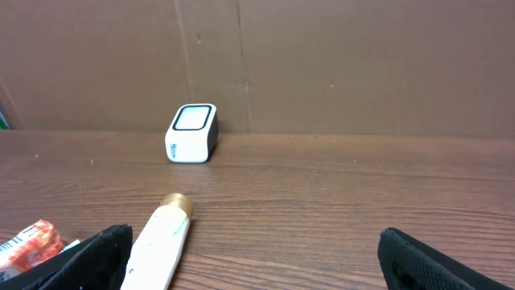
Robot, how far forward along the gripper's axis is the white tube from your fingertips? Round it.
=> The axial distance from the jaws to the white tube is 15 centimetres.
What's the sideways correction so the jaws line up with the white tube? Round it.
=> To be in line with the white tube, the fingertips should slide 11 centimetres to the left.
